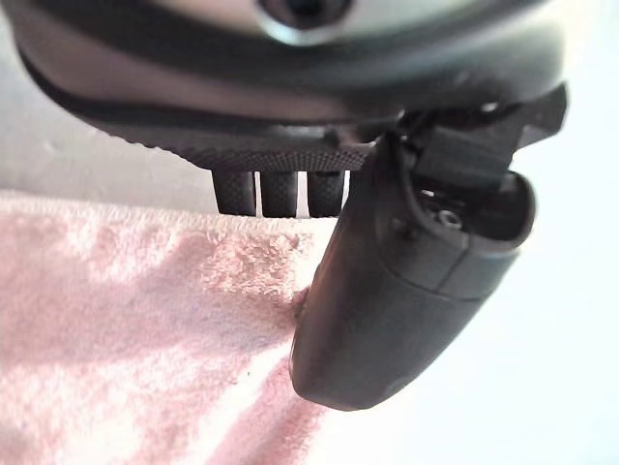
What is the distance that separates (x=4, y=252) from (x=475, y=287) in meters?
0.190

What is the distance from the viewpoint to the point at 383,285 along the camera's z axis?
0.202 ft

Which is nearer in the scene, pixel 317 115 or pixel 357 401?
pixel 317 115

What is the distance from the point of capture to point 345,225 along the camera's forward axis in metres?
0.069

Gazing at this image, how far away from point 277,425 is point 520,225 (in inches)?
5.50

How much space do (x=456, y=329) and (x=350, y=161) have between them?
48 millimetres

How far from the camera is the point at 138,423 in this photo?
0.143 metres

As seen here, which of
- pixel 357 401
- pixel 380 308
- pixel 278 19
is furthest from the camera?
pixel 357 401

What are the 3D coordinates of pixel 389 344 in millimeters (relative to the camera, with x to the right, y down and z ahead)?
(18, 24, 69)

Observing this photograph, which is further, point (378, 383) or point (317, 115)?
point (378, 383)

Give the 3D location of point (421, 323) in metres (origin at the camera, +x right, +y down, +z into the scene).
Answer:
(0.023, 0.017, 0.062)

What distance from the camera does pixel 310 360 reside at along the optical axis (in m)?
0.091

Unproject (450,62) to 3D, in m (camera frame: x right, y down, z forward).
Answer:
(0.021, -0.028, 0.045)

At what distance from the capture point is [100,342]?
138 mm

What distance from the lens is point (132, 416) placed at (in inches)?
5.60

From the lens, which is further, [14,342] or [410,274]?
[14,342]

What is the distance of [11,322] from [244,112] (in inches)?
6.72

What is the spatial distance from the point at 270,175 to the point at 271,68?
66 mm

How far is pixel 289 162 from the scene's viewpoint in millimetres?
79

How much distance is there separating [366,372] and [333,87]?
6.7 centimetres

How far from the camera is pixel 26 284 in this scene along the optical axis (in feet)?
0.444

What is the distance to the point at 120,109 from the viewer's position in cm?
5.1

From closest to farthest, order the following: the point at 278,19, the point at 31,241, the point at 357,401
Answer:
the point at 278,19, the point at 357,401, the point at 31,241
